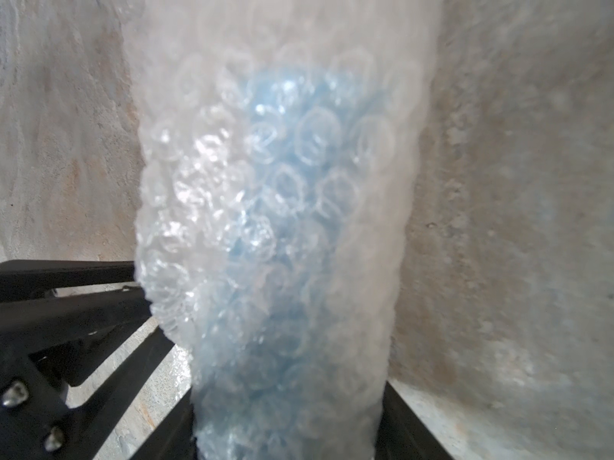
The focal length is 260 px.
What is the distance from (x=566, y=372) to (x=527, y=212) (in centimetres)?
4.8

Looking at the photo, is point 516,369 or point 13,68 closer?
point 516,369

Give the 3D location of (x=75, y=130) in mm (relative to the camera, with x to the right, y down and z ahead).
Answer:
(-164, -66, 174)

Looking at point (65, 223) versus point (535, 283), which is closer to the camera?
point (535, 283)

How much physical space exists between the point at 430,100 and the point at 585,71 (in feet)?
0.12

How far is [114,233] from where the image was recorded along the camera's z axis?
17.3cm

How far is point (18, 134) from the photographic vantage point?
21.1 centimetres

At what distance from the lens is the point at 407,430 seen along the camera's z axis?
2.68 inches

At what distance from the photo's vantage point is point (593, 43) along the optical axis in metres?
0.07

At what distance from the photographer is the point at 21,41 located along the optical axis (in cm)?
18.7

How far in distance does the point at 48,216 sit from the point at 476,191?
306 millimetres

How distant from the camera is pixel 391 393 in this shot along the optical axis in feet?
0.27

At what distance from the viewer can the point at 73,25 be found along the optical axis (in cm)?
15.9

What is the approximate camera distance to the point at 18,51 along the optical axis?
0.19 m

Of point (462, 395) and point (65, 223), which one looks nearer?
point (462, 395)

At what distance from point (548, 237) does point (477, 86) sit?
47mm

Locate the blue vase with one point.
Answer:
(291, 166)

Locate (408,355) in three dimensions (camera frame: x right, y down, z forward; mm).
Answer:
(39, 46, 102)
